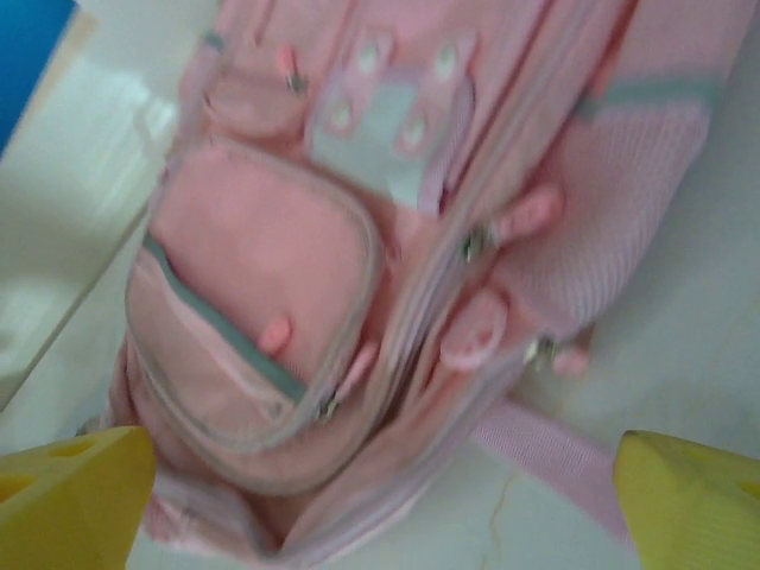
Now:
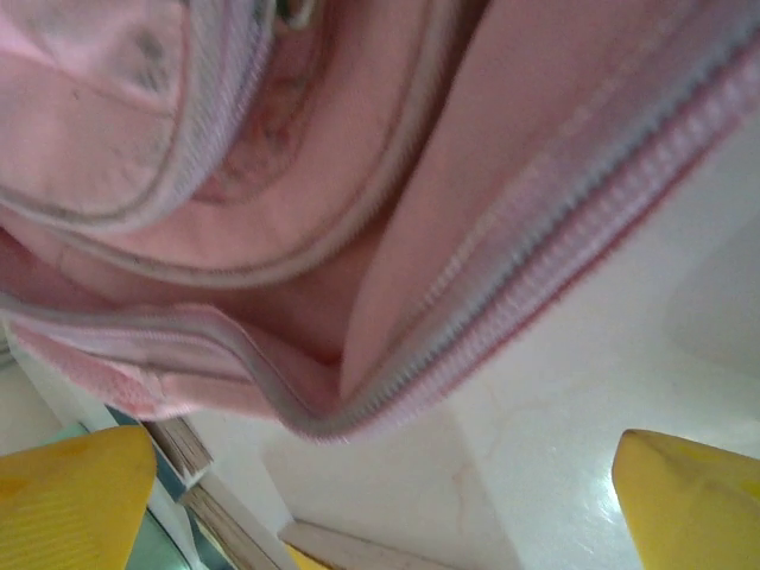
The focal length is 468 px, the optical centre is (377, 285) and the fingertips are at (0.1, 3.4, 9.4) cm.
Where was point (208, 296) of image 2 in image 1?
[236, 488]
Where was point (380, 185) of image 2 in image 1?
[329, 472]
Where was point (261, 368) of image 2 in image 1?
[247, 533]
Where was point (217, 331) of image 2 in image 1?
[235, 507]
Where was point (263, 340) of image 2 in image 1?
[254, 519]
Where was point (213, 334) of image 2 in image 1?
[232, 507]
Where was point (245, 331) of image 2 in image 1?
[250, 512]
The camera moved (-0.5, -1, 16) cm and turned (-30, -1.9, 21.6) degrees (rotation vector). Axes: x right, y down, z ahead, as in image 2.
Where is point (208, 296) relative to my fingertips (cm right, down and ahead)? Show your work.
Match in image 1: (236, 488)
Lens distortion: small
With the camera's turn undone = (236, 488) rotated by (30, 1.9, -21.6) degrees = (298, 266)
Parallax in x = 298 - 208 = 90 px
Pixels from centre = 298 - 377 = -79 px
Depth = (focal length × move right - pixels from centre × move ahead) / parallax = (468 × (-0.5) - (-79) × 16) / 90 = (-234 - (-1264)) / 90 = 1030 / 90 = 11.4 cm
Right of the camera = (x - centre x) × depth / focal length = (208 - 377) × 11.4 / 468 = -4.1 cm
Down from the camera = (y - centre y) × depth / focal length = (296 - 285) × 11.4 / 468 = 0.3 cm
Offset = (right, down, depth) - fingertips = (-4.1, 0.3, 11.4) - (0.1, 3.4, 9.4) = (-4.2, -3.1, 2.0) cm
If I closed now, would that point be between the fingertips? no
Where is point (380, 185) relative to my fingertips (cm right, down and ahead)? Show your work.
Match in image 1: (329, 472)
Lens distortion: too large to triangulate
Estimated depth ≈ 8.4 cm
Right of the camera = (x - centre x) × depth / focal length = (380 - 377) × 8.4 / 468 = 0.1 cm
Down from the camera = (y - centre y) × depth / focal length = (185 - 285) × 8.4 / 468 = -1.8 cm
Offset = (right, down, depth) - fingertips = (0.1, -1.8, 8.4) - (0.1, 3.4, 9.4) = (0.0, -5.2, -1.0) cm
If I closed now, would that point be between the fingertips? no
